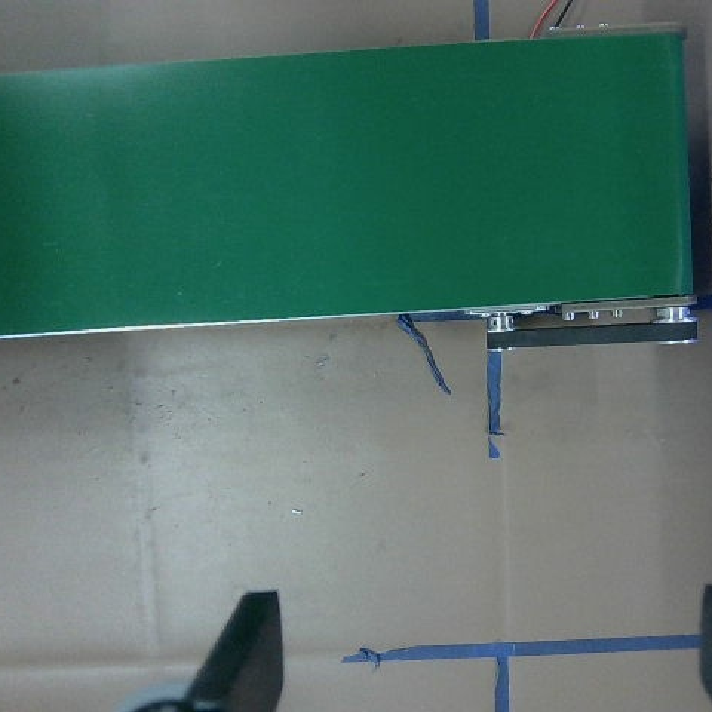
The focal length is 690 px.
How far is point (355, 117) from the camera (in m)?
0.394
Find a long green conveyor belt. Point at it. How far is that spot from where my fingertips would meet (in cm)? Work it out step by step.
Where the fingertips would meet: at (486, 604), depth ~ 16.0 cm
Long green conveyor belt: at (478, 174), depth ~ 39.6 cm
Ahead = object depth - fingertip depth = 39.6 - 16.0 = 23.6 cm
Right of the fingertips ~ 1.2 cm
Down from the fingertips ~ -16.2 cm
Distance = sqrt(ahead**2 + right**2 + down**2) = sqrt(23.6**2 + 1.2**2 + (-16.2)**2) = 28.7 cm
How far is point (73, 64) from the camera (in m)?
0.458
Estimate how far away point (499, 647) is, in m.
0.489
